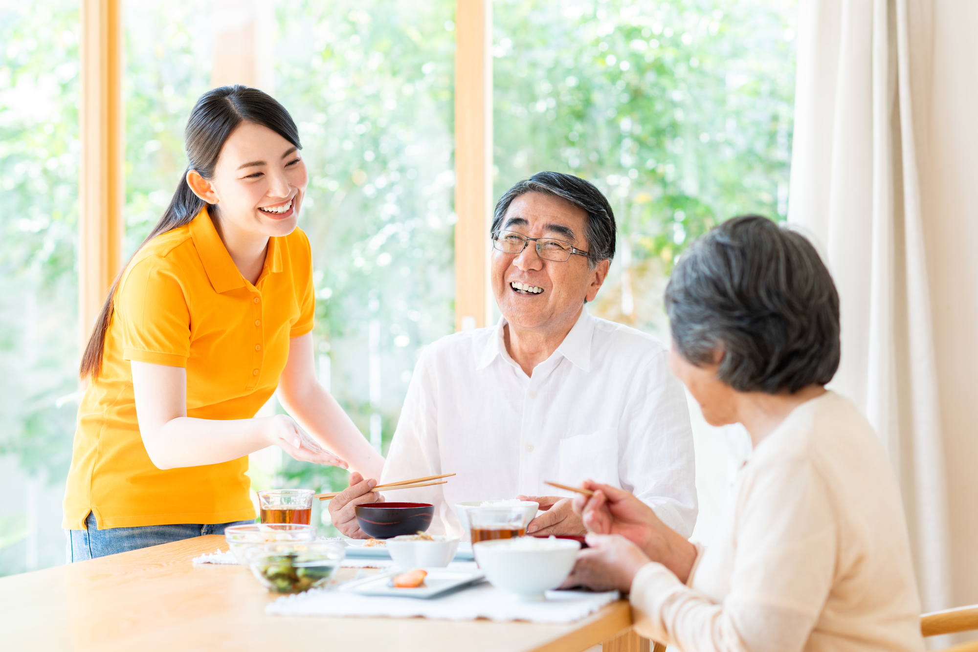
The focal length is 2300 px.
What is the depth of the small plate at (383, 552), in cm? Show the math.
Edges: (345, 549), (472, 551)
Real span ≈ 16.8 cm
Span in the image = √((472 - 345)² + (551 - 549)²) = 127 px
Depth = focal length · real span / span in the image = 2300 · 16.8 / 127 = 304.3 cm
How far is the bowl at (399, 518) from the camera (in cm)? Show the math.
Edges: (355, 514), (433, 514)
Real span ≈ 10.8 cm
Span in the image = 433 - 355 = 78 px
Depth = focal length · real span / span in the image = 2300 · 10.8 / 78 = 318.5 cm
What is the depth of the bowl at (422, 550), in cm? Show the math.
Edges: (387, 547), (457, 547)
Real span ≈ 9.0 cm
Span in the image = 457 - 387 = 70 px
Depth = focal length · real span / span in the image = 2300 · 9.0 / 70 = 295.7 cm
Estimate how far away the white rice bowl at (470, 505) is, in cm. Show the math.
Edges: (456, 514), (538, 510)
Real span ≈ 11.7 cm
Span in the image = √((538 - 456)² + (514 - 510)²) = 82 px
Depth = focal length · real span / span in the image = 2300 · 11.7 / 82 = 328.2 cm
